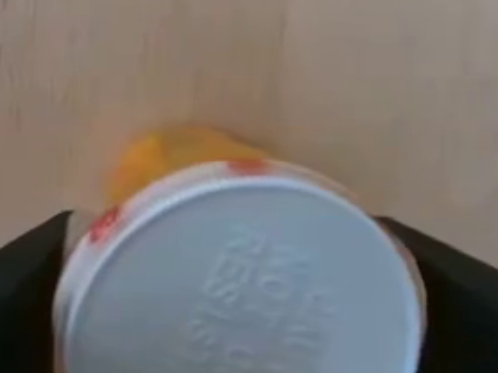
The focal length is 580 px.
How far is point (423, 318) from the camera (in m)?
0.08
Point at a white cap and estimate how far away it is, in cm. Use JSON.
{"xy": [240, 320], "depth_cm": 7.2}
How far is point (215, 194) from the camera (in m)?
0.07
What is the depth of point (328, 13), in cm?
13.5
